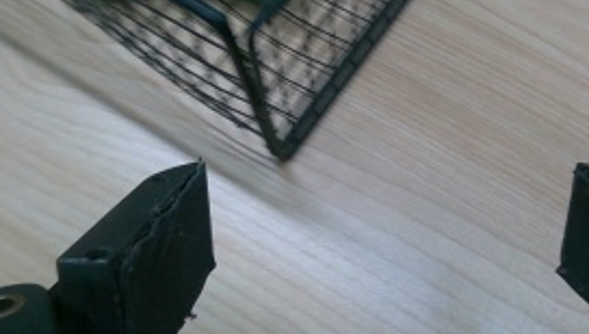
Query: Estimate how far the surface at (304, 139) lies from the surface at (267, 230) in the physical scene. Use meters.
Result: 0.037 m
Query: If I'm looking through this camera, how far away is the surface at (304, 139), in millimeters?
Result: 177 mm
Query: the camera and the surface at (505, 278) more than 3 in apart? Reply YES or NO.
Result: YES
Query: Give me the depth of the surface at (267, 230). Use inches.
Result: 6.5 in
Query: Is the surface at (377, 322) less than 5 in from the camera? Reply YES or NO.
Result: NO
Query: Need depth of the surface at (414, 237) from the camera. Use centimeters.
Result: 15.9 cm
